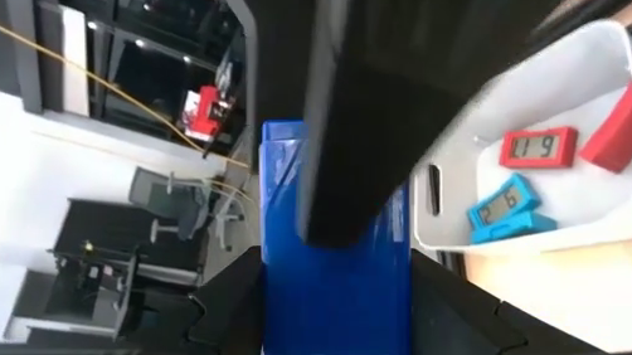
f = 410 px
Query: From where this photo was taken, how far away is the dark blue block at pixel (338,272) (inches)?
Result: Maybe 3.7 inches.
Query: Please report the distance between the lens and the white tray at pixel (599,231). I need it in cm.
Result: It's roughly 28.9 centimeters from the lens.
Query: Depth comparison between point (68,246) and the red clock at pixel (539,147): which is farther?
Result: Point (68,246) lies farther out.
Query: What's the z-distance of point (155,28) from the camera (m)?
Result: 3.553 meters, roughly.
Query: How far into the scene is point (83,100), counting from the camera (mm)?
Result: About 4095 millimeters.
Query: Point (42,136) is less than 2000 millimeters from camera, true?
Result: no
